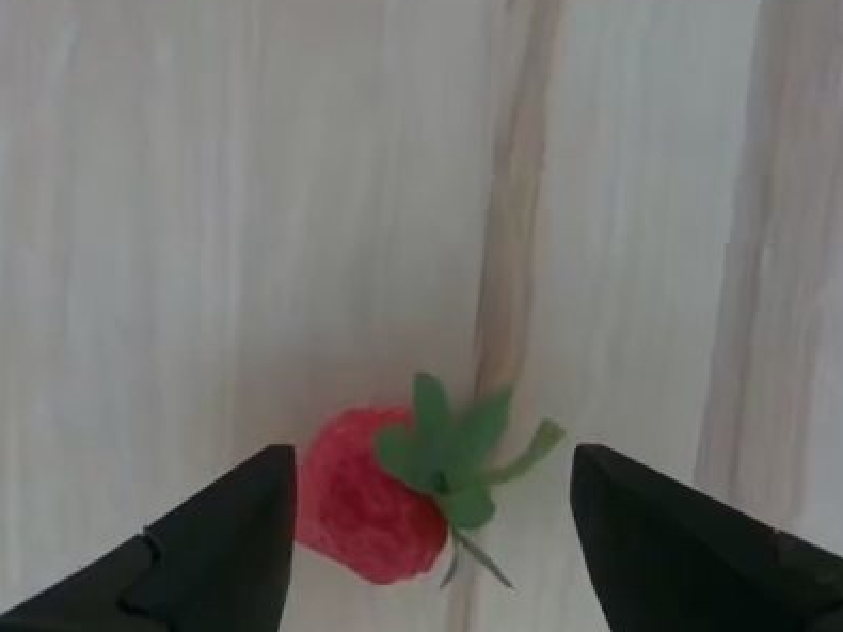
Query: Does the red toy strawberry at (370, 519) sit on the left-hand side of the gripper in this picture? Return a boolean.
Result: true
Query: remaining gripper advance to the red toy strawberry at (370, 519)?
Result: 13 millimeters
